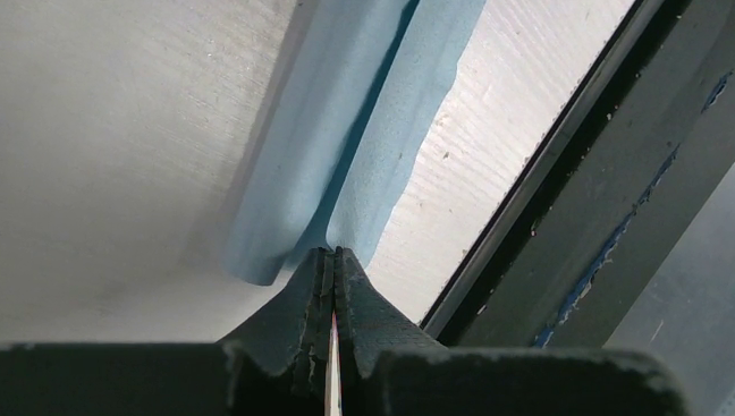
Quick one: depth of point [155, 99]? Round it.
About 0.12 m
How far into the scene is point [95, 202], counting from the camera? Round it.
About 0.12 m
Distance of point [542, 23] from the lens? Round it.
About 0.18 m
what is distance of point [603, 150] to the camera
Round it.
About 0.24 m
